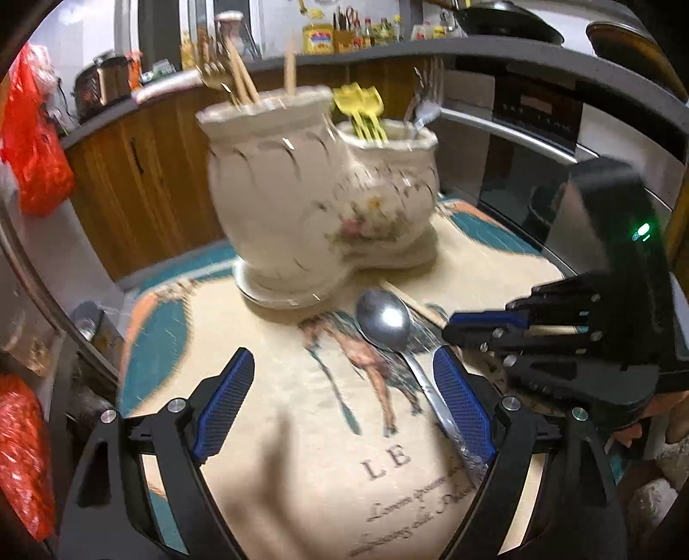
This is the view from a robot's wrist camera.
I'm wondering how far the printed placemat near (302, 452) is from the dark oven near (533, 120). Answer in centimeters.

That's roughly 56.1 centimeters.

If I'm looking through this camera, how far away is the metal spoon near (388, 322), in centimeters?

Roughly 18.2 centimeters.

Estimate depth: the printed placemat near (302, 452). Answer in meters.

It's about 0.129 meters away.

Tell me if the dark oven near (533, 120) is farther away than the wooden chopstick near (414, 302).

Yes

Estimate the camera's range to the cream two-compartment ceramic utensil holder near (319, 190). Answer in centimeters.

The camera is 14.2 centimeters from the cream two-compartment ceramic utensil holder near (319, 190).

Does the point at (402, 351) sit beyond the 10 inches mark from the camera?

No

